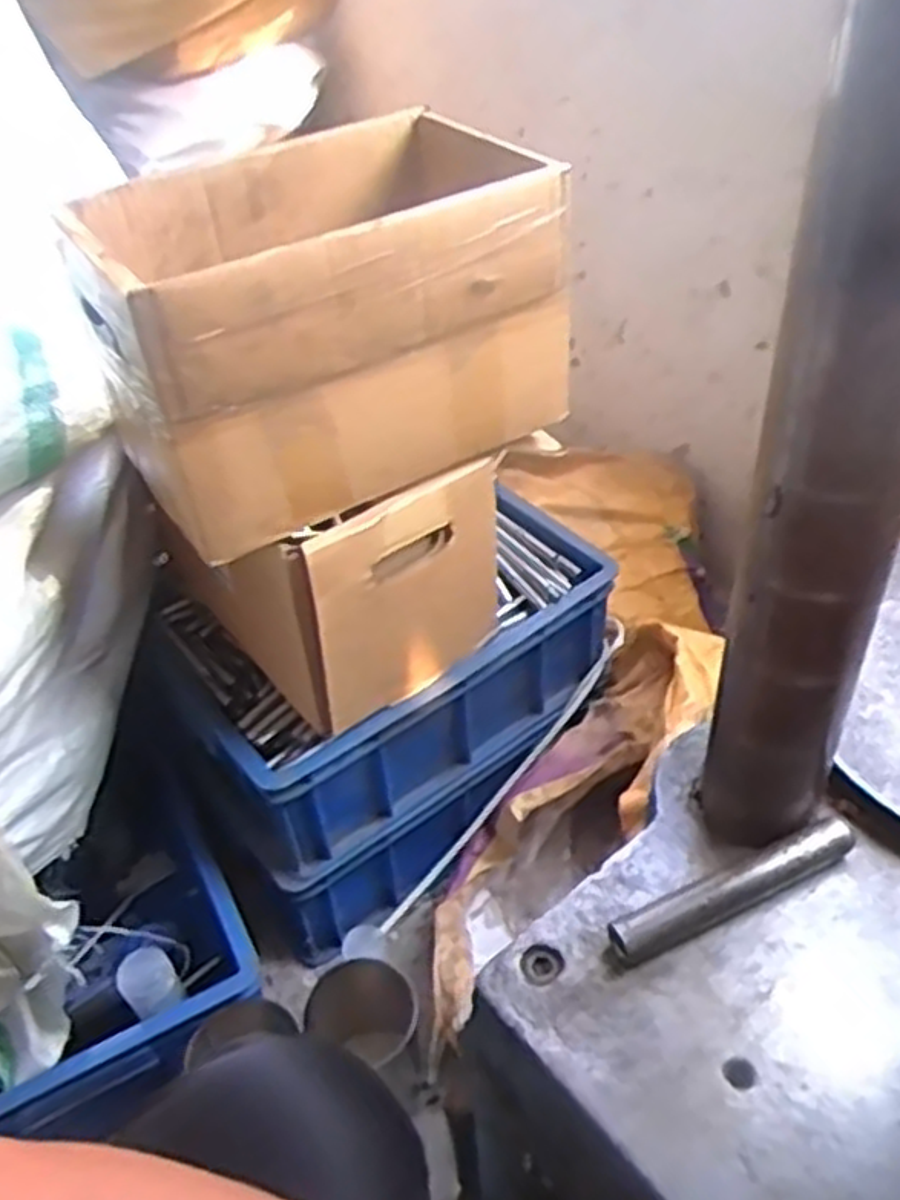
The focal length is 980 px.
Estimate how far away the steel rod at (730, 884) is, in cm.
50.9
